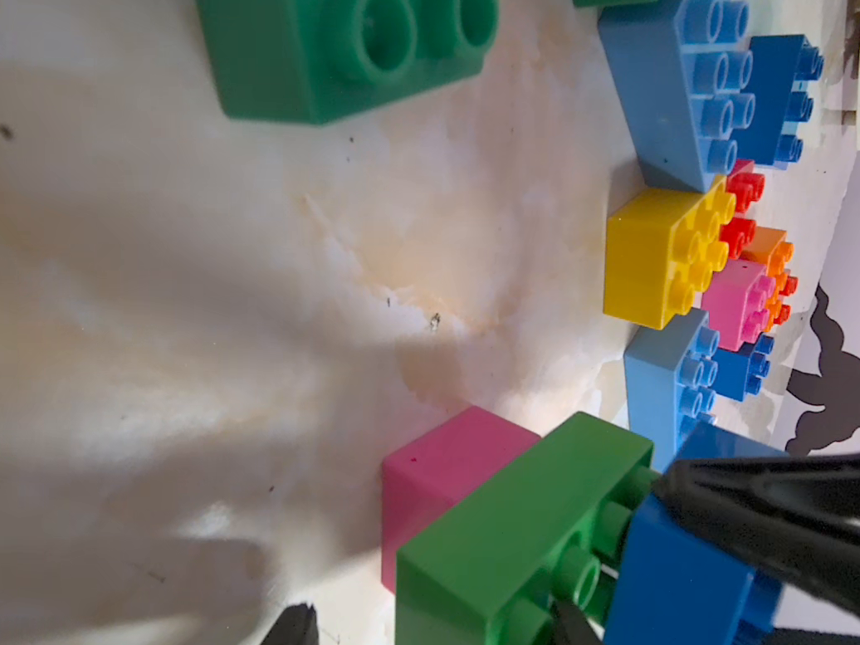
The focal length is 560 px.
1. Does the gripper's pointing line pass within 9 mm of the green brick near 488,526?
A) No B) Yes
A
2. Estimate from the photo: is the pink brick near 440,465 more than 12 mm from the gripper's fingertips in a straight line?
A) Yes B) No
A
